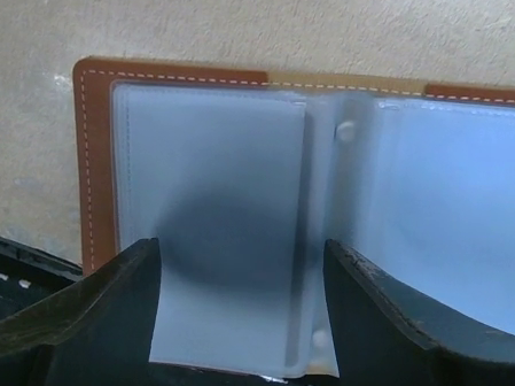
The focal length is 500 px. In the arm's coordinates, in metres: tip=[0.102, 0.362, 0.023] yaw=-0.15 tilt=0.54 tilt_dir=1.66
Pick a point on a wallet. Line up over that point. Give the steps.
Wallet: at (247, 164)
Going straight down, the gripper lands at: (244, 247)
Gap right in the picture ≈ 0.001 m
Gap up in the picture ≈ 0.027 m
Picture right, in the arm's axes = (cos(yaw), sin(yaw)) = (cos(-0.15), sin(-0.15)) = (0.989, -0.149)
Picture up, in the arm's axes = (-sin(yaw), cos(yaw)) = (0.149, 0.989)
Move = gap right × picture right + gap up × picture up = 0.001 × (0.989, -0.149) + 0.027 × (0.149, 0.989) = (0.005, 0.027) m
New position = tip + move = (0.102, 0.362) + (0.005, 0.027) = (0.107, 0.389) m
Length of the move = √(0.005² + 0.027²) = 0.027 m
Lined up already (within 0.02 m)? 0.027 ≥ 0.02, so no
